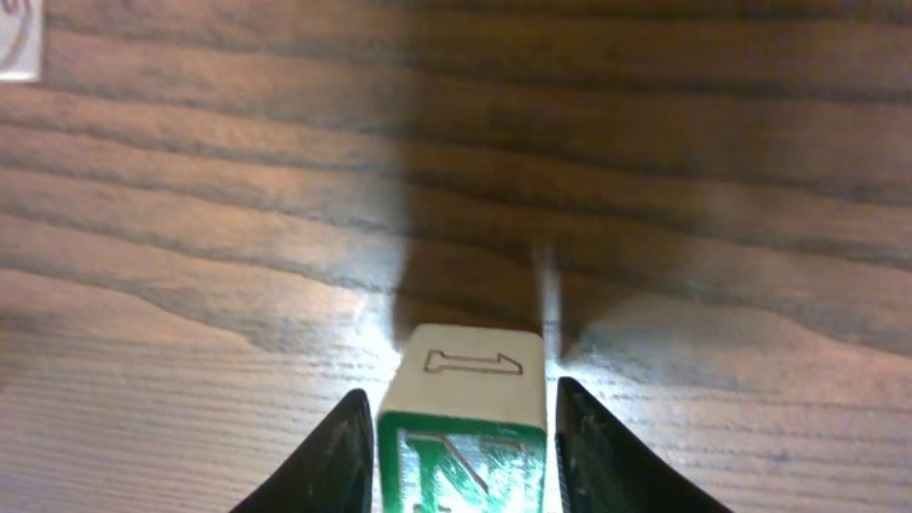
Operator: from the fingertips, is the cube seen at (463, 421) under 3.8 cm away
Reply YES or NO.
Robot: YES
